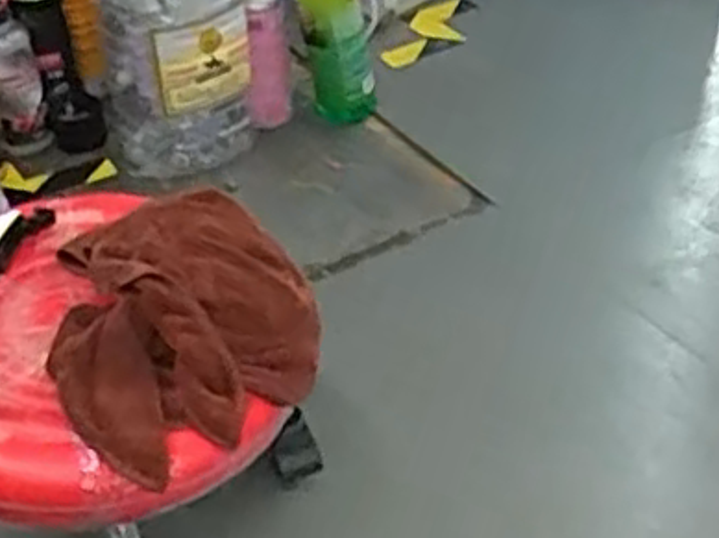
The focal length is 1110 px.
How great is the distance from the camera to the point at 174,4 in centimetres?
124.8

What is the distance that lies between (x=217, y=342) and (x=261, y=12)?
2.175ft

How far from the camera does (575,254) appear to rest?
1151mm

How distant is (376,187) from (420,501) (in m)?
0.43

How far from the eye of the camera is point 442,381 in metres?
1.06

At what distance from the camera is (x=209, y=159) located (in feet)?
4.41

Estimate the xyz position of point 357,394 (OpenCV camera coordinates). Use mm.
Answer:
(-2, 120, 1055)

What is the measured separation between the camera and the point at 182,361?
29.57 inches

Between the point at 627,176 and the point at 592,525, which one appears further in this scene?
the point at 627,176

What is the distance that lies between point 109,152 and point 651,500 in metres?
0.78

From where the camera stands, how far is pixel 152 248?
78.6 centimetres

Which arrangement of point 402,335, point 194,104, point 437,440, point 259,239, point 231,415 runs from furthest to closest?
point 194,104, point 402,335, point 437,440, point 259,239, point 231,415

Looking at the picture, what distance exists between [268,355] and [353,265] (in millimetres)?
409

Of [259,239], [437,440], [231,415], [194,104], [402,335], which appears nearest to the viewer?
[231,415]

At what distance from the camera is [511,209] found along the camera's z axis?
4.095ft

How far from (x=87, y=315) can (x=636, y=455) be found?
464 mm

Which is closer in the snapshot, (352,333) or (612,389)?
(612,389)

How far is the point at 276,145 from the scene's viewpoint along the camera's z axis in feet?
4.37

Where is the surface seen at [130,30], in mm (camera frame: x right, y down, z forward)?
(-267, -278, 1305)

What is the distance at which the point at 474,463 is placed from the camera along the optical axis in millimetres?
956

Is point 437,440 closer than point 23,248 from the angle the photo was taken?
No

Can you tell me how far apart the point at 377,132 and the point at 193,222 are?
57.7cm

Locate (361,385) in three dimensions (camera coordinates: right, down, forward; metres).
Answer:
(0.002, 0.112, 1.065)
